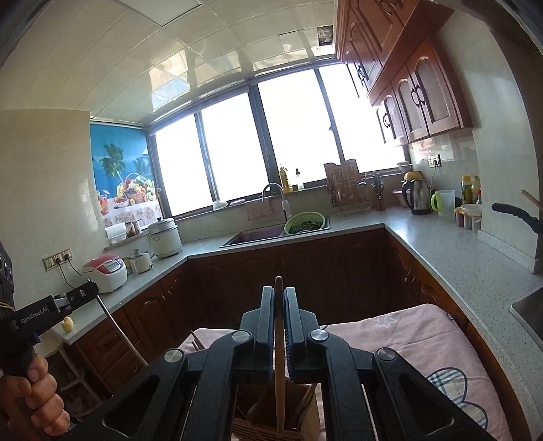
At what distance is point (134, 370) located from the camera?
0.82 meters

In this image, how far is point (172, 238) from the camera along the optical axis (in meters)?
1.71

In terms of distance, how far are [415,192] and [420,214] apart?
5.51 inches

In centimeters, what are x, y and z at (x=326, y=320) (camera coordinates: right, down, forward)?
(40.1, 72.4, 143.3)

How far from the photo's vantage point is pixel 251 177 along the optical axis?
2137 mm

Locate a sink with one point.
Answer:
(253, 237)

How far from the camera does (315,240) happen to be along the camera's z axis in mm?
1338

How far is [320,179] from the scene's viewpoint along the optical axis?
1940 mm

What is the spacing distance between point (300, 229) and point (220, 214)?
88.5cm

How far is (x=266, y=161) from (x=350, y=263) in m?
1.24

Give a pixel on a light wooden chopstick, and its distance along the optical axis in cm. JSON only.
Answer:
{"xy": [279, 382], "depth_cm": 9.4}

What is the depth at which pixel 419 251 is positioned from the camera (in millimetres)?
708

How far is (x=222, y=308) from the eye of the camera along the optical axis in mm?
1606

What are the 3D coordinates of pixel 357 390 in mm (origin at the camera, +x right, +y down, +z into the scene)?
(23, 46, 43)

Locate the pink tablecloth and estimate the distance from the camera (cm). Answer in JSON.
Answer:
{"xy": [407, 344], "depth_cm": 36.9}

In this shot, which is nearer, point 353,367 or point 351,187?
point 353,367

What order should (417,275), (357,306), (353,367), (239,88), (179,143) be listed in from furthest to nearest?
1. (179,143)
2. (239,88)
3. (357,306)
4. (417,275)
5. (353,367)

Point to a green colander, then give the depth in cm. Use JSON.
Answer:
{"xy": [304, 223], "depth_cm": 164.6}

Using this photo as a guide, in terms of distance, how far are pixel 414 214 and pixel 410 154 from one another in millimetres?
856

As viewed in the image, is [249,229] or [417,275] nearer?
[417,275]

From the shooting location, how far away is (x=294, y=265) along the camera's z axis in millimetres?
1401
